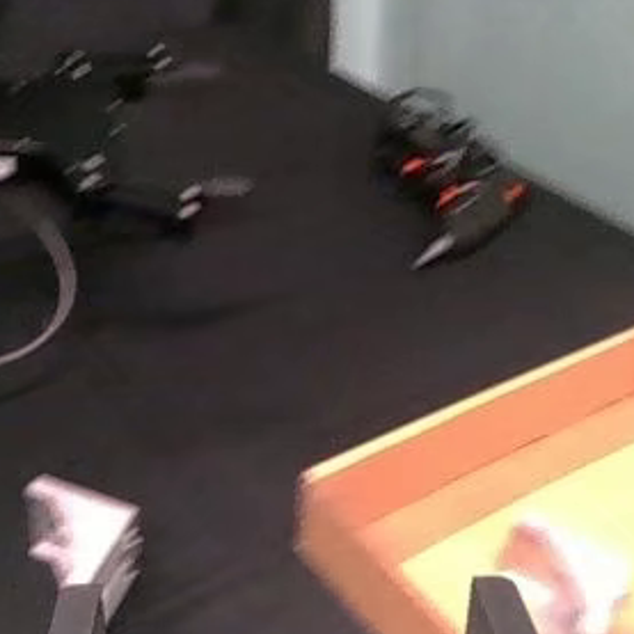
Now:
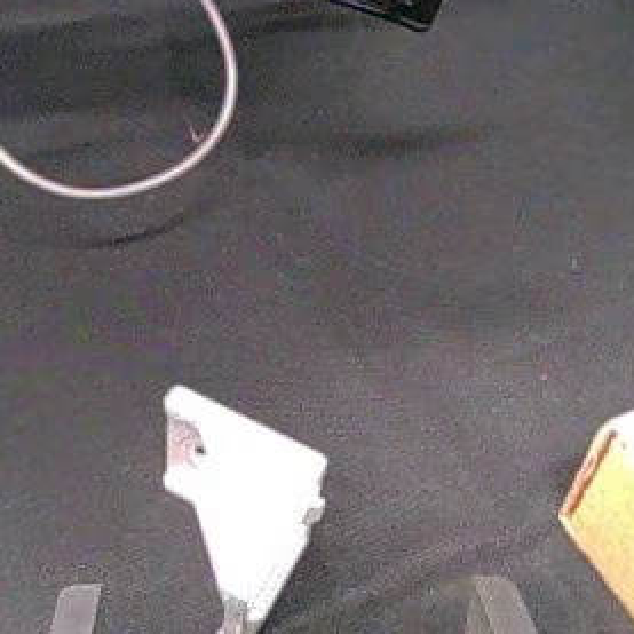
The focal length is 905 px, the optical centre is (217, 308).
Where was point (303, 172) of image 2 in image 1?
[129, 341]
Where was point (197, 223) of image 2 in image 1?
[54, 381]
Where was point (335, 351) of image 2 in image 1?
[153, 457]
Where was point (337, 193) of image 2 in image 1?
[154, 353]
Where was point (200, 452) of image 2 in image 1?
[57, 521]
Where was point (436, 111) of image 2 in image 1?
[225, 291]
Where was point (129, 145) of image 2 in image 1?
[2, 332]
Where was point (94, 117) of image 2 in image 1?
out of view
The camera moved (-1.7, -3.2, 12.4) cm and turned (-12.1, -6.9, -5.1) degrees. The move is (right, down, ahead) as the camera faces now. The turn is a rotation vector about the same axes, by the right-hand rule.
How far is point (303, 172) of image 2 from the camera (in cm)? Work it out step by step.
Match in image 1: (129, 341)
Lens distortion: small
Corrected for the turn = (129, 341) rotated by (12.1, 6.9, 5.1) degrees = (244, 145)
Parallax in x = 244 − 303 = -59 px
Pixels from centre = 244 − 217 = 27 px
Depth = (focal length × move right − pixels from centre × move ahead) / parallax = (905 × (-1.7) − 27 × 12.4) / (-59) = (-1538.5 − 334.8) / (-59) = -1873.3 / (-59) = 31.8 cm
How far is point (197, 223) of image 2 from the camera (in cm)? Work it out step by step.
Match in image 1: (54, 381)
Lens distortion: small
Corrected for the turn = (54, 381) rotated by (12.1, 6.9, 5.1) degrees = (167, 179)
Parallax in y = 179 − 223 = -44 px
Pixels from centre = 179 − 308 = -129 px
Depth = (focal length × move down − pixels from centre × move ahead) / parallax = (905 × (-3.2) − (-129) × 12.4) / (-44) = (-2896 − (-1599.6)) / (-44) = -1296.4 / (-44) = 29.5 cm
